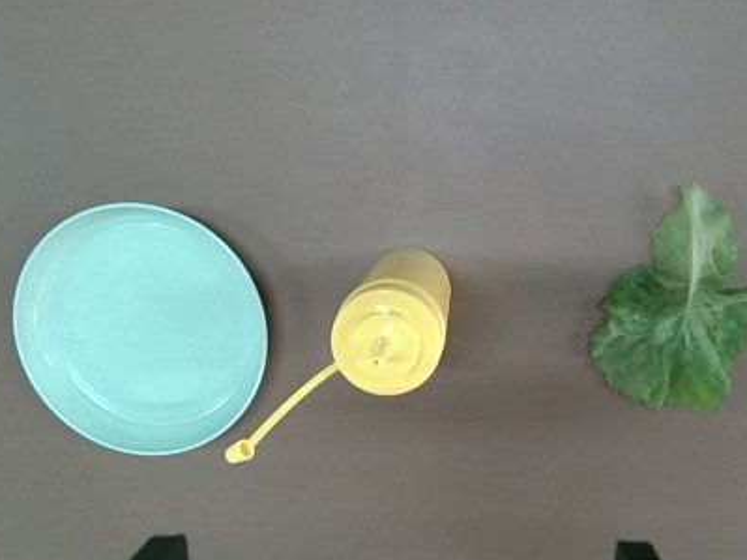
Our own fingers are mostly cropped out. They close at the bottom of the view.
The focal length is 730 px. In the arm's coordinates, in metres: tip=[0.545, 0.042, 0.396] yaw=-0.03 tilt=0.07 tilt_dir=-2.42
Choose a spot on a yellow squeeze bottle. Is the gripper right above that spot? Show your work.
Yellow squeeze bottle: pixel (392, 323)
Where the gripper would land: (466, 284)
Gap right in the picture: about -0.034 m
Gap up in the picture: about 0.007 m (measured parallel to the ground, though from here the point appears below the landing spot)
Picture right, in the arm's axes = (cos(yaw), sin(yaw)) = (cos(-0.03), sin(-0.03)) = (1.000, -0.030)
Picture up, in the arm's axes = (-sin(yaw), cos(yaw)) = (0.030, 1.000)
Move = gap right * picture right + gap up * picture up = -0.034 * (1.000, -0.030) + 0.007 * (0.030, 1.000) = (-0.034, 0.008) m
Target = tip + move = (0.545, 0.042) + (-0.034, 0.008) = (0.511, 0.050) m
Distance to move = sqrt((-0.034)^2 + 0.008^2) = 0.035 m
Lined up (within 0.02 m)? 0.035 >= 0.02, so no
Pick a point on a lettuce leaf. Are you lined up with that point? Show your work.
Lettuce leaf: pixel (671, 336)
Where the gripper would land: (466, 284)
Gap right in the picture: about 0.152 m
Gap up in the picture: about -0.035 m
Picture right, in the arm's axes = (cos(yaw), sin(yaw)) = (cos(-0.03), sin(-0.03)) = (1.000, -0.030)
Picture up, in the arm's axes = (-sin(yaw), cos(yaw)) = (0.030, 1.000)
Move = gap right * picture right + gap up * picture up = 0.152 * (1.000, -0.030) + (-0.035) * (0.030, 1.000) = (0.151, -0.040) m
Target = tip + move = (0.545, 0.042) + (0.151, -0.040) = (0.696, 0.002) m
Distance to move = sqrt(0.151^2 + (-0.040)^2) = 0.156 m
Lined up (within 0.02 m)? 0.156 >= 0.02, so no
